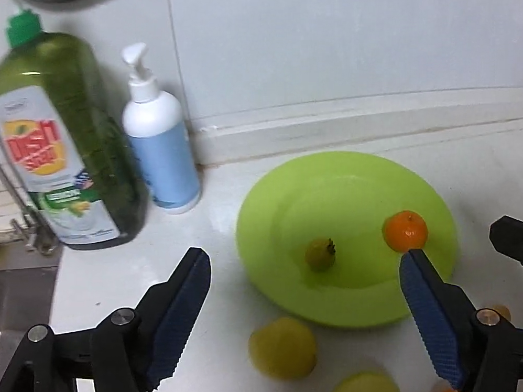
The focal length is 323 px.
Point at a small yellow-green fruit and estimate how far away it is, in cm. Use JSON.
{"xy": [321, 256], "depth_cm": 27.4}
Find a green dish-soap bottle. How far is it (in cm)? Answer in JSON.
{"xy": [69, 149], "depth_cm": 21.4}
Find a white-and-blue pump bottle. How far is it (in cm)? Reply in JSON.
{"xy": [158, 139], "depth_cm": 27.1}
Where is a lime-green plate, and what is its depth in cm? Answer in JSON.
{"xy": [339, 190], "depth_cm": 36.4}
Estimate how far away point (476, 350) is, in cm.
6.2
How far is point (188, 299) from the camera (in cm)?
9.2
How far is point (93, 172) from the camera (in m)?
0.240
